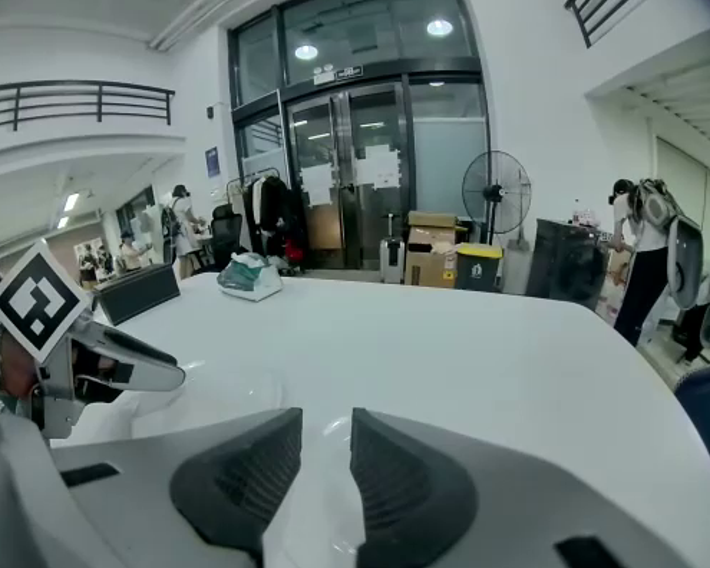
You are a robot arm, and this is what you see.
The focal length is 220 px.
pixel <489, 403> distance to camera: 18.2 cm
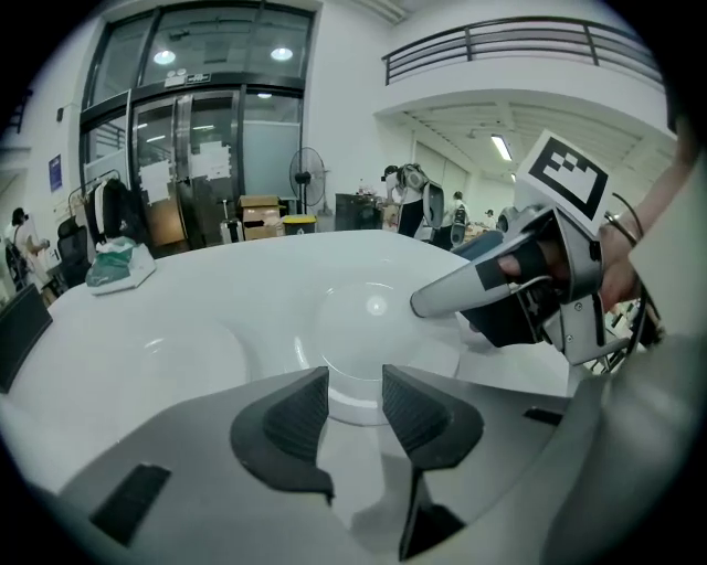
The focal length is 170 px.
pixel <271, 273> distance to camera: 25.1 cm
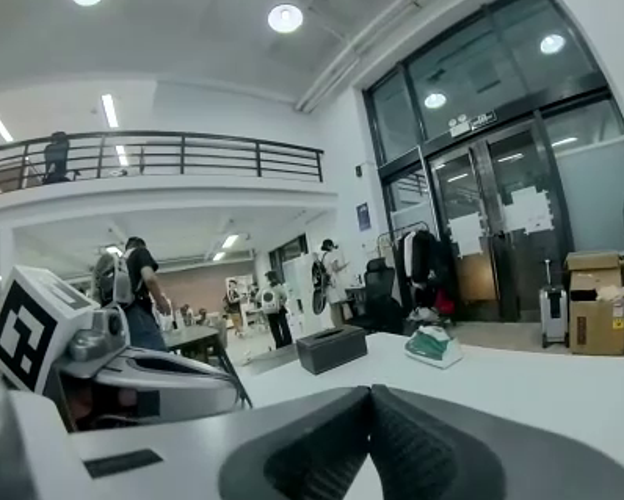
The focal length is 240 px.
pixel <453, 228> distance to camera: 287.9 cm
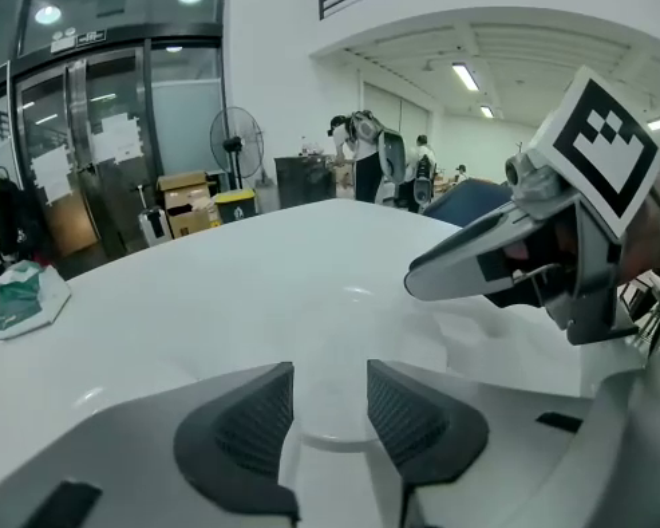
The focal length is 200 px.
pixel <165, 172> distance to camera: 187.2 cm
